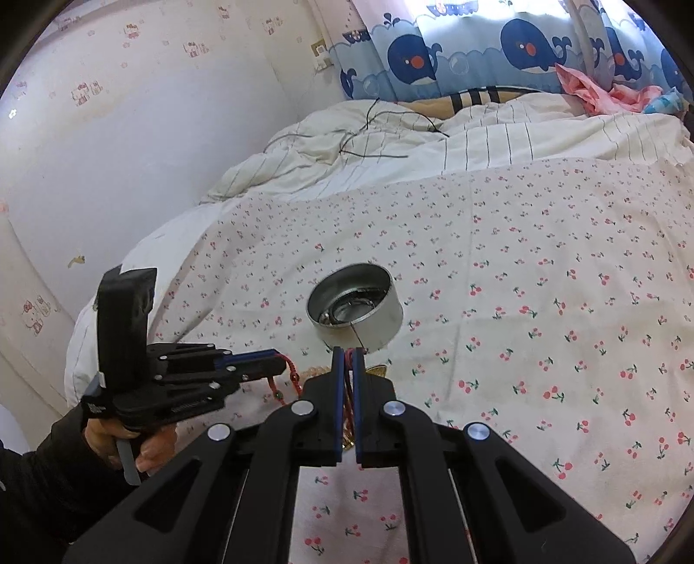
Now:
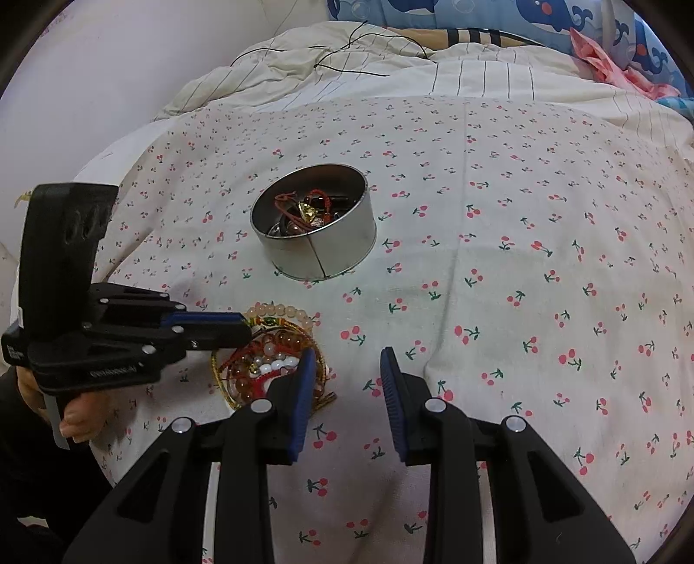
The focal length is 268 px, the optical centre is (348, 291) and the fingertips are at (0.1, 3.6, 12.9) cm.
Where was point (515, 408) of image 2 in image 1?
[505, 434]
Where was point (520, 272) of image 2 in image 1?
[509, 334]
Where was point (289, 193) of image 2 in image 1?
[333, 287]
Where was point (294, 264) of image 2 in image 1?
[342, 345]
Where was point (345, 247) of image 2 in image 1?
[379, 329]
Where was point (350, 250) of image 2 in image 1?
[383, 331]
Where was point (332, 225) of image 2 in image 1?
[370, 316]
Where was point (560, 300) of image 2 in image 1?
[544, 350]
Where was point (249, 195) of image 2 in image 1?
[299, 285]
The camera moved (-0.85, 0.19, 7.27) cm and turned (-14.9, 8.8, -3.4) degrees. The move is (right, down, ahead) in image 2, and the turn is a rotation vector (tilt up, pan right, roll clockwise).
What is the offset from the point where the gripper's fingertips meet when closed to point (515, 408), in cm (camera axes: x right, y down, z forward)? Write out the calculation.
Same point in image 1: (505, 434)
Lens distortion: large, but it has little effect on this depth
Without the rotation = (505, 434) rotated by (14.9, -8.8, 3.4) degrees = (437, 354)
Shift in x = 437 - 515 = -78 px
Pixels from centre = 437 - 348 = 89 px
Depth = (focal length * move right - pixels from centre * move ahead) / shift = (268 * (-0.85) - 89 * 7.27) / (-78) = (-227.8 - 647.03) / (-78) = -874.83 / (-78) = 11.2 cm
Right of the camera: about 8.9 cm
Down from the camera: about 6.3 cm
Offset = (right, down, depth) - fingertips = (8.9, 6.3, 11.2) - (0.1, 3.6, 12.9) = (8.8, 2.7, -1.7) cm
Between the fingers? no
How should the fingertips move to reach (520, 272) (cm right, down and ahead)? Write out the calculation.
Same point in image 1: (509, 334)
Lens distortion: large, but it has little effect on this depth
Without the rotation = (509, 334) rotated by (14.9, -8.8, 3.4) degrees = (455, 271)
Shift in x = 455 - 520 = -65 px
Pixels from centre = 455 - 348 = 107 px
Depth = (focal length * move right - pixels from centre * move ahead) / shift = (268 * (-0.85) - 107 * 7.27) / (-65) = (-227.8 - 777.89) / (-65) = -1005.69 / (-65) = 15.5 cm
Right of the camera: about 11.7 cm
Down from the camera: about -1.3 cm
Offset = (right, down, depth) - fingertips = (11.7, -1.3, 15.5) - (0.1, 3.6, 12.9) = (11.6, -4.9, 2.6) cm
Between the fingers? no
